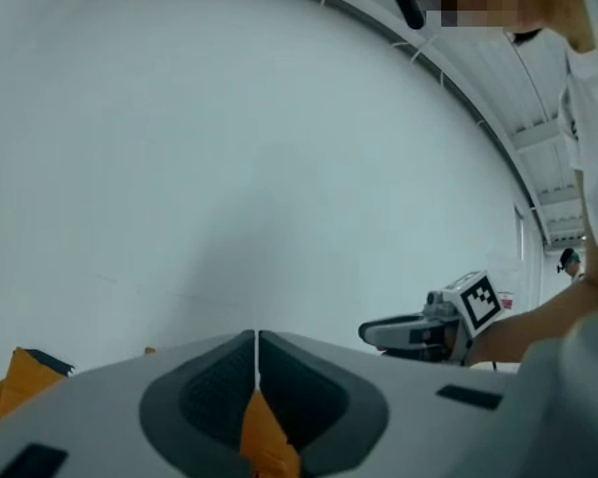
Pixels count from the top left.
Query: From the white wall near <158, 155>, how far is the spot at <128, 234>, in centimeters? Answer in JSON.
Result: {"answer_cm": 23.9}
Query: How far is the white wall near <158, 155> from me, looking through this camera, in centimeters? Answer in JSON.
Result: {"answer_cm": 44.8}
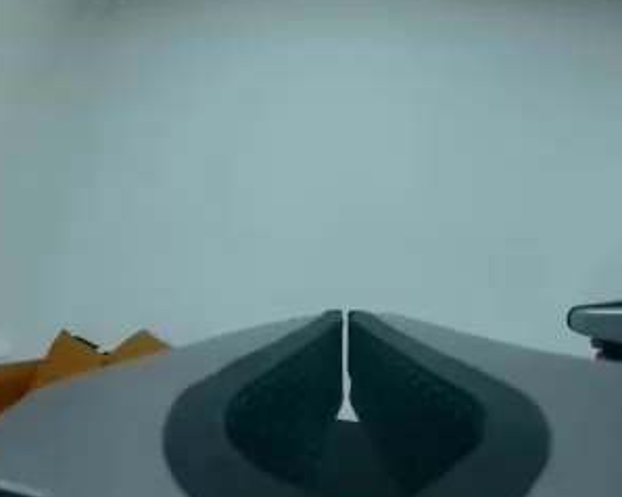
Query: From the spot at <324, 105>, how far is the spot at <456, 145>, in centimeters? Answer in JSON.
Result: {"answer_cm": 50.3}
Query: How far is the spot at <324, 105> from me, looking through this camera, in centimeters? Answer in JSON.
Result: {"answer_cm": 107.3}
